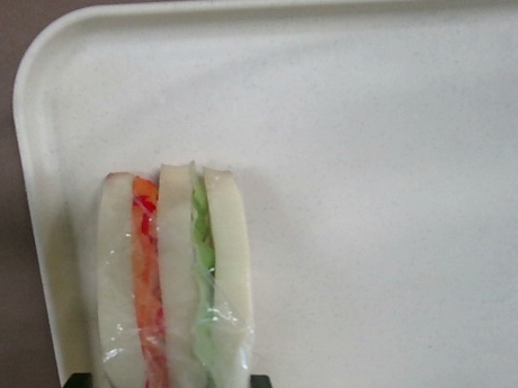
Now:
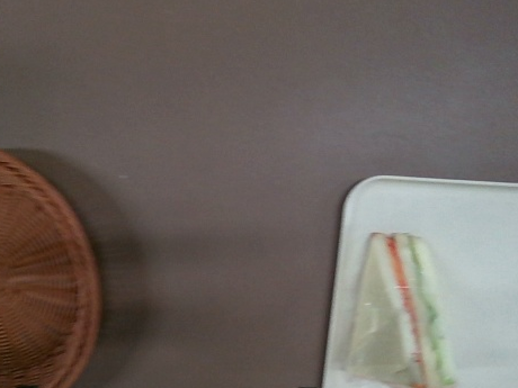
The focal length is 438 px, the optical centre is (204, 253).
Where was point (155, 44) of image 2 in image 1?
out of view
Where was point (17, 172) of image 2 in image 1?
out of view
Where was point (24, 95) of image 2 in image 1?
out of view
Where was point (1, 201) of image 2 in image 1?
out of view
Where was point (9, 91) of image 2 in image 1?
out of view
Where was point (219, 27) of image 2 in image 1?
out of view
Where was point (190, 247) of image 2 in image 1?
out of view
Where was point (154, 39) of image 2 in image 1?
out of view
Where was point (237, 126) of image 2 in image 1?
out of view
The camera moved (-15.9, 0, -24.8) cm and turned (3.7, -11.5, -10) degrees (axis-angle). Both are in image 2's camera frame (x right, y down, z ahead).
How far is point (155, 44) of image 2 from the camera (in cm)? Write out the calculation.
Same point in image 1: out of view, so can't triangulate
Depth ≈ 42.4 cm
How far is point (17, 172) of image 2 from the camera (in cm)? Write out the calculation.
Same point in image 1: out of view, so can't triangulate
Depth ≈ 40.9 cm
